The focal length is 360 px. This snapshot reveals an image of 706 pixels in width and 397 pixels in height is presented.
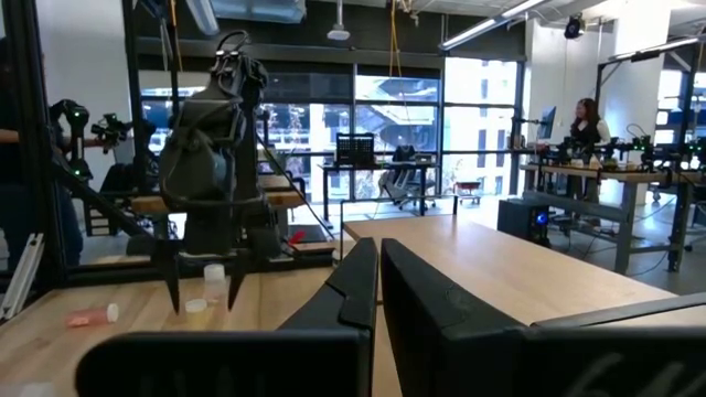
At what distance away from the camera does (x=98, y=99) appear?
334.3cm

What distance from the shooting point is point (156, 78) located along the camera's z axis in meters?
3.886

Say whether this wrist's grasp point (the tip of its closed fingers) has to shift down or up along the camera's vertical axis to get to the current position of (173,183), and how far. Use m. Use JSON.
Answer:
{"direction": "up", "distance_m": 0.030}

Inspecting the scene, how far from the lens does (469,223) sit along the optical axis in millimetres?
547

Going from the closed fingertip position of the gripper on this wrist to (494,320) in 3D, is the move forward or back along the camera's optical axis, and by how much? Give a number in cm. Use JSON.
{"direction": "back", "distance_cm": 4.7}

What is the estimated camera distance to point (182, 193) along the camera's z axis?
1.225ft

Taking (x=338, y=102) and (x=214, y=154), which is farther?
(x=338, y=102)

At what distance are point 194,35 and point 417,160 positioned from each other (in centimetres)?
305.8

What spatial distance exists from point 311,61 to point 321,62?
4.98 inches

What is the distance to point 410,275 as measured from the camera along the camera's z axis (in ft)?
0.267

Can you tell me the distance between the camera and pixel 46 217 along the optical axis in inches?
24.74

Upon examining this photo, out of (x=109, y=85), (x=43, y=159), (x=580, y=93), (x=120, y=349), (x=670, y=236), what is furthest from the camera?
(x=580, y=93)

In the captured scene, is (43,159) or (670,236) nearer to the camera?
(43,159)

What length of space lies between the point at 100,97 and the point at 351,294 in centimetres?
414.6

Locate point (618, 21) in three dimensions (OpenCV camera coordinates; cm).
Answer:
(344.8, -223.8, 456.8)

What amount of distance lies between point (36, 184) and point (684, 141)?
392.5 centimetres

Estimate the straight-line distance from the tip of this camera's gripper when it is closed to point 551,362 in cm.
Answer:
7.4

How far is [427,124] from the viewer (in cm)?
495.6

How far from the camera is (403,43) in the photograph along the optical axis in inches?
184.95

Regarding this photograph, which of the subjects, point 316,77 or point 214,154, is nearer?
point 214,154

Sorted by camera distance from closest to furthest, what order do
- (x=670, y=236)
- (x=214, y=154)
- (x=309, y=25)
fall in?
(x=214, y=154), (x=670, y=236), (x=309, y=25)

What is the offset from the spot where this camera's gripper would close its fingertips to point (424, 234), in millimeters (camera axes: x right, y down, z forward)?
(89, 35, 380)

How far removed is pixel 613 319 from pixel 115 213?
74.3 centimetres

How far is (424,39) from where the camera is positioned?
4.743m

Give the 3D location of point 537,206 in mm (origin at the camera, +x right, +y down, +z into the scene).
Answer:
(1728, 108, 3302)

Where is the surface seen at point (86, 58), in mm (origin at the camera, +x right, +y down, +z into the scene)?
(-2452, -1261, 3284)

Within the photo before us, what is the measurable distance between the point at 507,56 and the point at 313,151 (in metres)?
3.041
